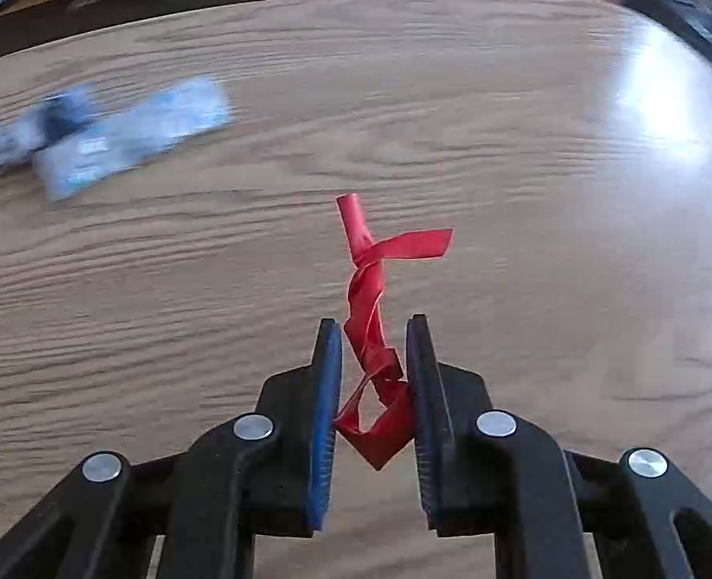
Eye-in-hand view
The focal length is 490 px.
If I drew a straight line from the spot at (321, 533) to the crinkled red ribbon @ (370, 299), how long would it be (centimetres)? Just about 10.5 cm.
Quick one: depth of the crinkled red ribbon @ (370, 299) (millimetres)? Somewhere near 132 mm.
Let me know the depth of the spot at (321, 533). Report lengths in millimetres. 176 mm or so.
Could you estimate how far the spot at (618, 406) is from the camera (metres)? About 0.211 m.
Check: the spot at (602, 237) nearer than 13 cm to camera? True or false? False
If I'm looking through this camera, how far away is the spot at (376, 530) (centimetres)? Looks like 17.9 cm.
